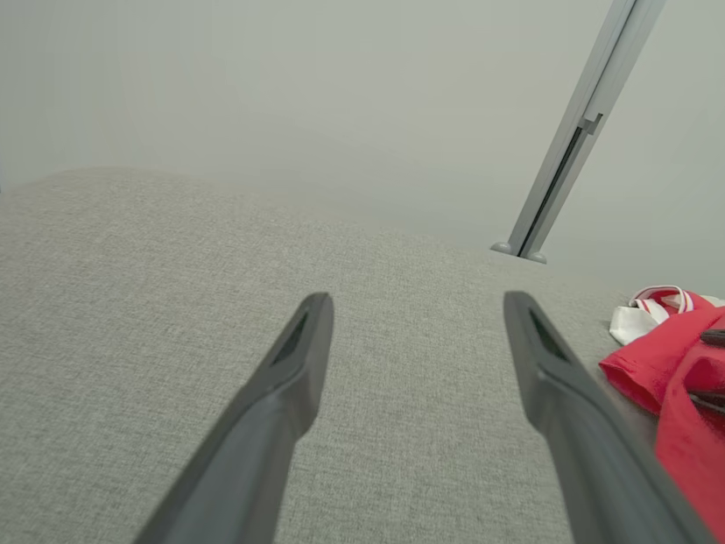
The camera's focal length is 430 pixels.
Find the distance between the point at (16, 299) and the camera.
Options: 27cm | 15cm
27cm

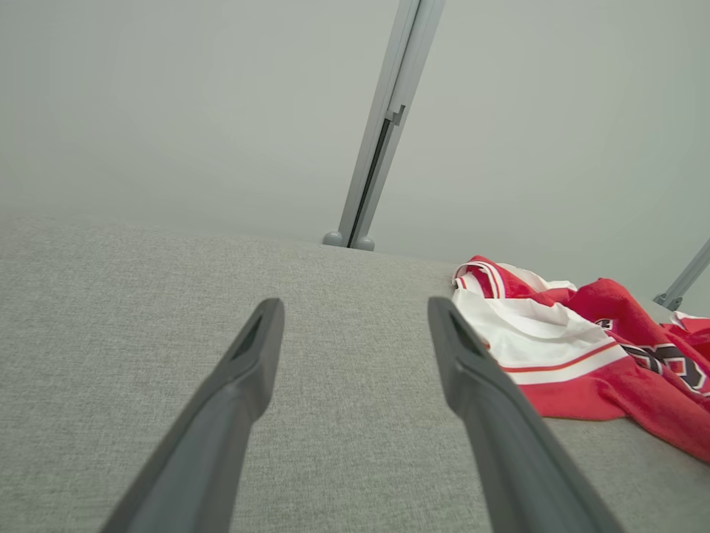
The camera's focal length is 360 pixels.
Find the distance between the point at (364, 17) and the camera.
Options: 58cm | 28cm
58cm

